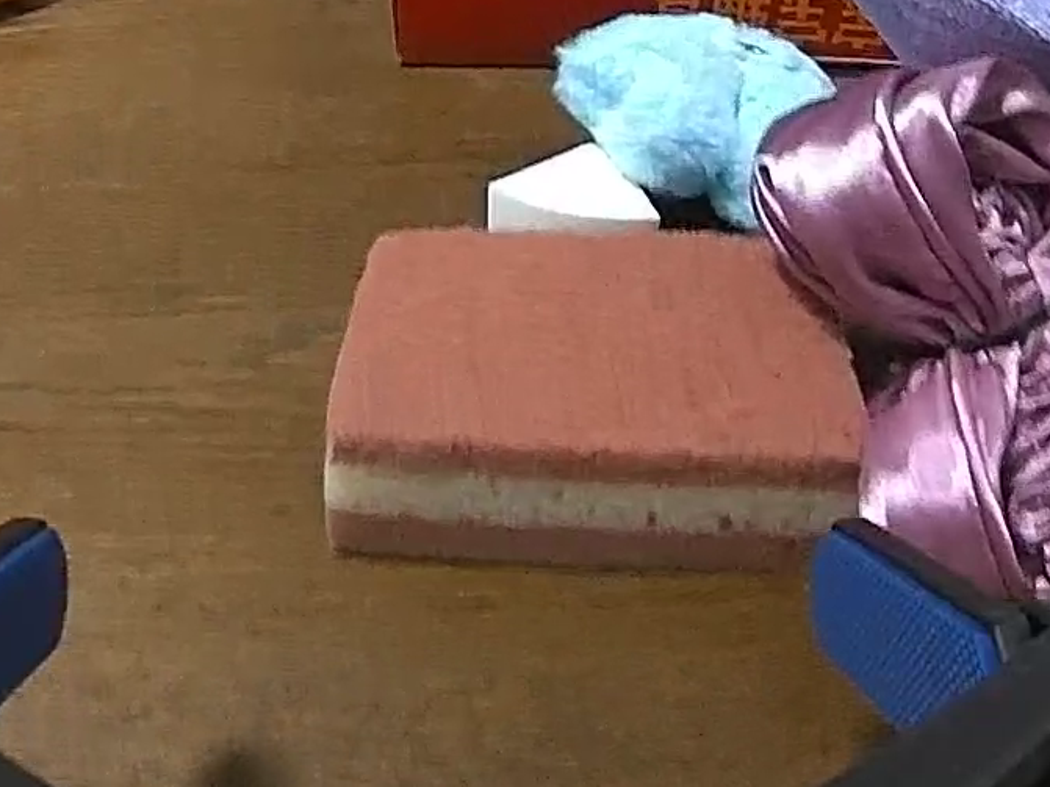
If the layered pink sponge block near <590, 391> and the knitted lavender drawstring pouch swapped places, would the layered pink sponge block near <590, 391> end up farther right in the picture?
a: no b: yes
b
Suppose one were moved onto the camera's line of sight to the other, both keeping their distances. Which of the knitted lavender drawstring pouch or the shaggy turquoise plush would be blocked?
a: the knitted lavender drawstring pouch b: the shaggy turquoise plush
b
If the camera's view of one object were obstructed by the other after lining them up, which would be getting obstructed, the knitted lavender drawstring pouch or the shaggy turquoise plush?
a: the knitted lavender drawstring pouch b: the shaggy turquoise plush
b
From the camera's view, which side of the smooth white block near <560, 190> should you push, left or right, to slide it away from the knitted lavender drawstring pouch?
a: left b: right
b
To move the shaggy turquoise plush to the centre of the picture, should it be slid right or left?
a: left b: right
a
